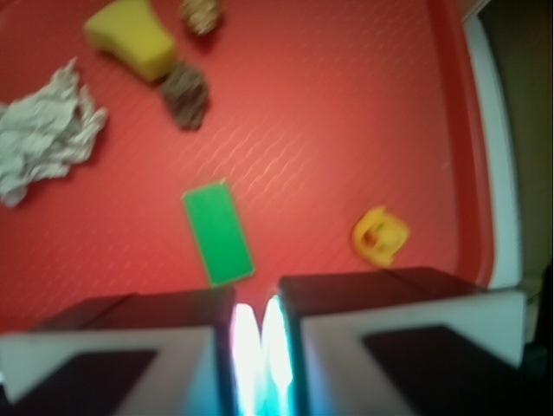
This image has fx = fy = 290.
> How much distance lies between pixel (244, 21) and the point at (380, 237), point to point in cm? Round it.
18 cm
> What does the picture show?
A gripper is over a red textured tray holding a green rectangular block, two yellow objects, a crumpled white piece and small brownish lumps.
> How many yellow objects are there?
There are two clearly yellow objects.
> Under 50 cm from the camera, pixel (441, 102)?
Yes
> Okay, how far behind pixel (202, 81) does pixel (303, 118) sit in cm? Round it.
3 cm
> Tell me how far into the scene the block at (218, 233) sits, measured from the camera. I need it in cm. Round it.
18 cm
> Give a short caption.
Small objects on a red tray
